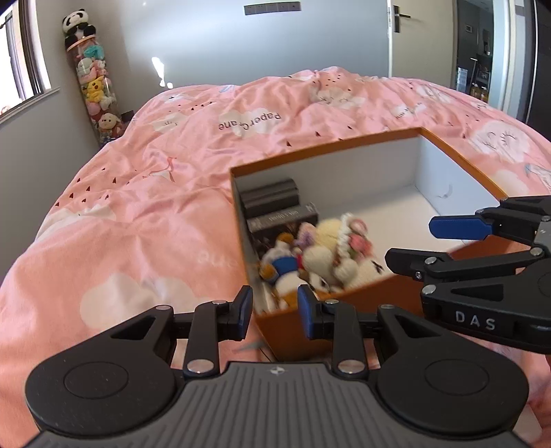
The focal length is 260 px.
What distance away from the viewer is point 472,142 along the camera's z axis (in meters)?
0.48

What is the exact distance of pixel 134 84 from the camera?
66.63 inches

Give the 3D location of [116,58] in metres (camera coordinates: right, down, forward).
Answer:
(-1.344, -1.441, 1.480)

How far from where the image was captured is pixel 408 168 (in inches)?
14.93

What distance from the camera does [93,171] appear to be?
524 mm

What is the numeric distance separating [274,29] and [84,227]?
205.4 cm

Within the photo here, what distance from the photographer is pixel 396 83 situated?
3.219ft

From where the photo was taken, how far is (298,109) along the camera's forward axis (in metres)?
0.69

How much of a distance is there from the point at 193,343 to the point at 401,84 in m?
1.28

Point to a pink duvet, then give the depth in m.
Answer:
[166,192], 0.409 m

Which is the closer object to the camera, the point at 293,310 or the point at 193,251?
the point at 293,310

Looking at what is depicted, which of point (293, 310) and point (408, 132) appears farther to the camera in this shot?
point (408, 132)

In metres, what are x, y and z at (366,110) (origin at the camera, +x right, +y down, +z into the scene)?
(0.292, -0.387, 0.734)

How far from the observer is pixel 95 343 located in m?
0.06

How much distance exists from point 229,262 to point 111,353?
226 millimetres

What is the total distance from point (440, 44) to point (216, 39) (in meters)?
2.02

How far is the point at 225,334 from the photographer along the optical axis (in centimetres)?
10.1

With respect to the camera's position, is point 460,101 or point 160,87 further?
point 160,87
